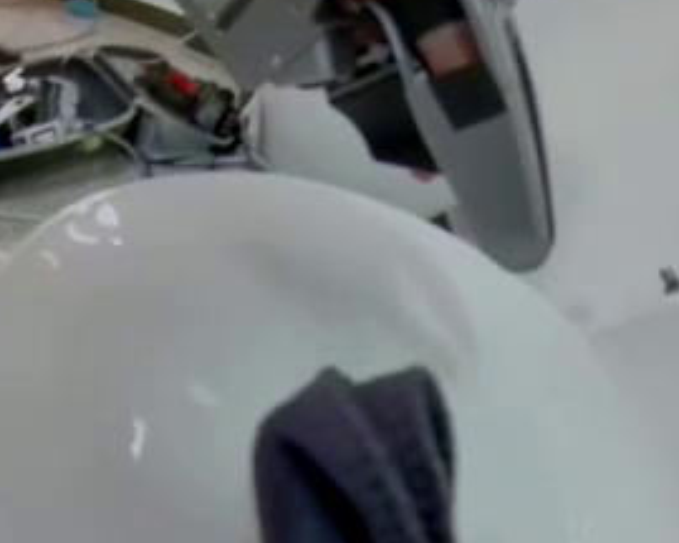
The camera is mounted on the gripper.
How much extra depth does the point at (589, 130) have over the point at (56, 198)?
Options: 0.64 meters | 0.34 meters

0.34 meters

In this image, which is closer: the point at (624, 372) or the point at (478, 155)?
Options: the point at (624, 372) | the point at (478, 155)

the point at (478, 155)

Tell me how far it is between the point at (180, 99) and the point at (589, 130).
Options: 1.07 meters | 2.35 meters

1.07 meters

